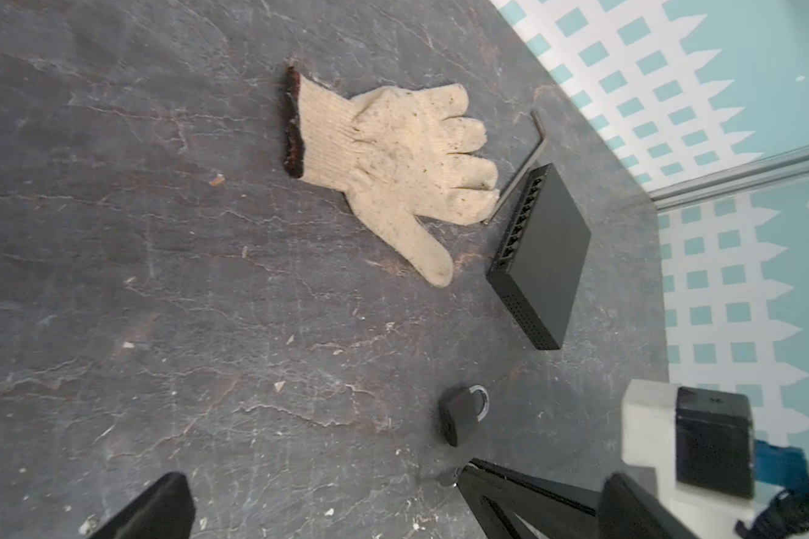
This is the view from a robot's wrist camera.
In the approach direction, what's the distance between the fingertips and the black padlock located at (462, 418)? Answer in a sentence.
Projected onto the approach axis, the distance from the fingertips to the black padlock located at (462, 418) comes to 6.5 inches.
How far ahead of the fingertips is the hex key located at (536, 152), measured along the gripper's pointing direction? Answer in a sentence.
The approach-axis offset between the TCP and the hex key located at (536, 152) is 16.0 inches.
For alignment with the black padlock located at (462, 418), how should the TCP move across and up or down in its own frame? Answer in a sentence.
To center the black padlock located at (462, 418) on the tool axis, the gripper moves 2.2 inches right and 5.8 inches down.
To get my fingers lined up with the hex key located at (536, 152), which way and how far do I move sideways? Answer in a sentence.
The arm's lateral step to align the jaws with the hex key located at (536, 152) is 6.6 inches right.
